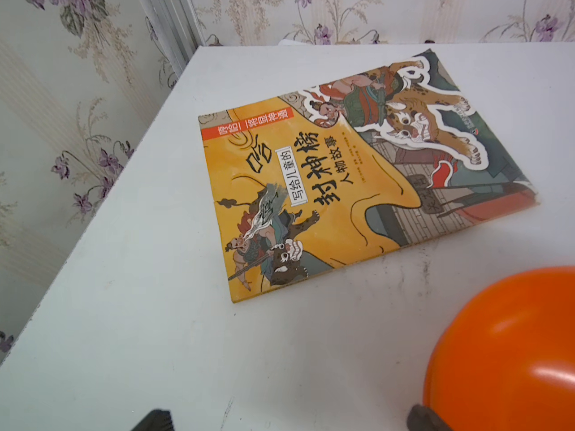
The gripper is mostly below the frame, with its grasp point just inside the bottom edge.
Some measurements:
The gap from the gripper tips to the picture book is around 8 inches.
